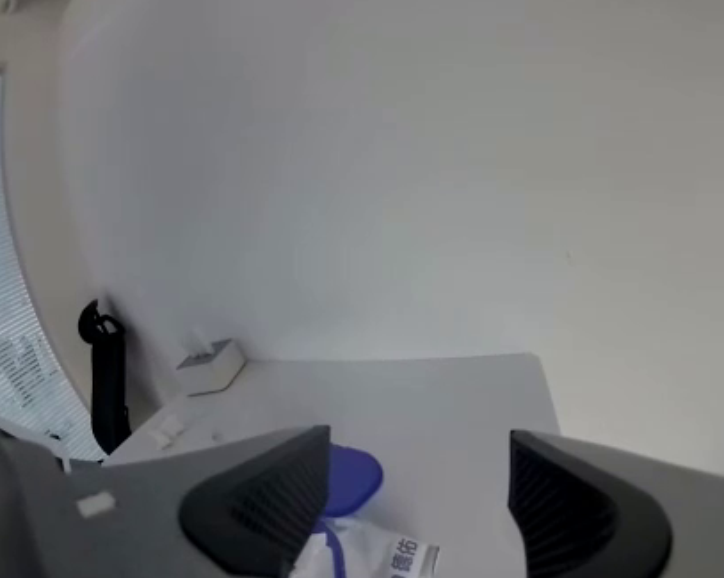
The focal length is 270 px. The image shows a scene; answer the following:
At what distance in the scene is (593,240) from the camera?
0.289 meters

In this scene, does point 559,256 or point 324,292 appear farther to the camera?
point 324,292

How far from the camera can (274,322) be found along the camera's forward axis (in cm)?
57.3

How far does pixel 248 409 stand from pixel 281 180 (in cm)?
41.0

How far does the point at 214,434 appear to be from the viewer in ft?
1.375

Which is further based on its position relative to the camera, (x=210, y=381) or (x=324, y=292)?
(x=210, y=381)

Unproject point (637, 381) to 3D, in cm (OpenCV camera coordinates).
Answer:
(49.3, 16.8, 31.3)

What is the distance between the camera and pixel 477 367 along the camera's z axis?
1.312ft

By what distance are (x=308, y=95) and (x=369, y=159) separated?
145 mm

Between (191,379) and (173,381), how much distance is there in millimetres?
472

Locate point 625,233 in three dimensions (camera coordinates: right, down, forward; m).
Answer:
(0.364, -0.085, 0.264)

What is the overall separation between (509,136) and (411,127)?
0.133 m

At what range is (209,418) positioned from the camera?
0.465 metres

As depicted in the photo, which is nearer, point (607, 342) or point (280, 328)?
point (607, 342)

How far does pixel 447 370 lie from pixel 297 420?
259 mm

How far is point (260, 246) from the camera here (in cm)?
51.3

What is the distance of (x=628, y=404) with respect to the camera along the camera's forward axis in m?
0.330

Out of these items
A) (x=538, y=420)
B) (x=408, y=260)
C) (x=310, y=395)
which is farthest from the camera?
(x=310, y=395)

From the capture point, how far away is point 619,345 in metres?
0.313

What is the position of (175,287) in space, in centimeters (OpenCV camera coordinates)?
(-50.2, -0.9, 67.6)

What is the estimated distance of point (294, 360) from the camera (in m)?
0.595

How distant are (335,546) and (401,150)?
462mm

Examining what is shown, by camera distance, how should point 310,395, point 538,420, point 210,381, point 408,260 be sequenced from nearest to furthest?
point 538,420
point 408,260
point 310,395
point 210,381
